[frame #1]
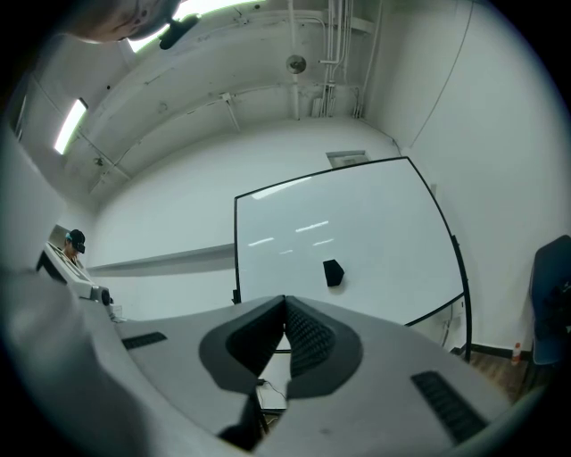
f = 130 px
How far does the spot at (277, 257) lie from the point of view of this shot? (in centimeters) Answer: Roughly 63.6 centimeters
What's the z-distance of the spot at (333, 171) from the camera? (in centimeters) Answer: Roughly 73.8 centimeters
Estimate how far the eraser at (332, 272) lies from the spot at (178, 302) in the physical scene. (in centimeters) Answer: Roughly 121.9 centimeters
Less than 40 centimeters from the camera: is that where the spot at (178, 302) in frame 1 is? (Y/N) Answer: N
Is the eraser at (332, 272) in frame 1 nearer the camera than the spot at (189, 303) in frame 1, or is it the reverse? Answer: The eraser at (332, 272) in frame 1
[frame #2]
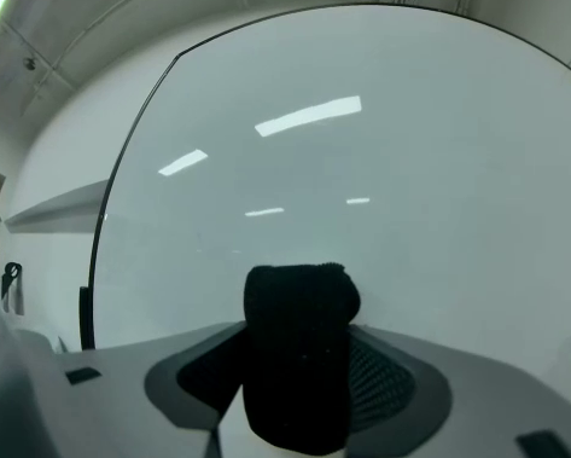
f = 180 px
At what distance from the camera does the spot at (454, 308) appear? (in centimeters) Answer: Roughly 8.0 centimeters
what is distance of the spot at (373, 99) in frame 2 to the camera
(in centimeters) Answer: Roughly 13.3 centimeters
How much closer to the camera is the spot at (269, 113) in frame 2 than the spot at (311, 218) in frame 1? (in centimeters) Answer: 50.4 centimeters
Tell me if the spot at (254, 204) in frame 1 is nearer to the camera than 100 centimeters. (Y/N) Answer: Y
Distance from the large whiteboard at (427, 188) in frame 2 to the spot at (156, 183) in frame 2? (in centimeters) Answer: Roughly 26.1 centimeters
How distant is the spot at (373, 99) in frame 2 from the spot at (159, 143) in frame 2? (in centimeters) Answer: Roughly 26.3 centimeters
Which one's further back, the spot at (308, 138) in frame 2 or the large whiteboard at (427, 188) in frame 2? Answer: The spot at (308, 138) in frame 2
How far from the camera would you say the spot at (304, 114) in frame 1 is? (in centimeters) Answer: Roughly 152.7 centimeters
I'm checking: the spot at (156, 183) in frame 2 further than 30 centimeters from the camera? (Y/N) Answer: N
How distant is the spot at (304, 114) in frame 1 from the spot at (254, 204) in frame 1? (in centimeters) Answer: Roughly 167.7 centimeters
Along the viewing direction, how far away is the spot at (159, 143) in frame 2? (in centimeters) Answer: Roughly 21.0 centimeters
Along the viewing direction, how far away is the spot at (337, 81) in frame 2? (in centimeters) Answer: Roughly 14.9 centimeters
